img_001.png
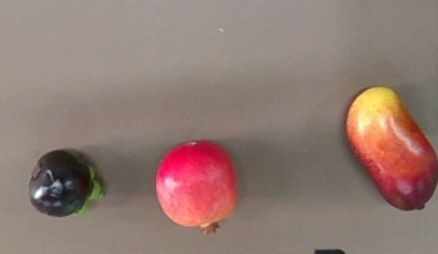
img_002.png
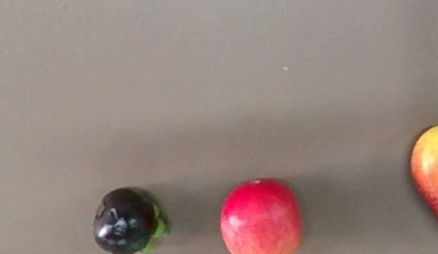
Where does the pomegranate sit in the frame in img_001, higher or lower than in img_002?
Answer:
higher
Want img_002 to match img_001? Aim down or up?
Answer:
down
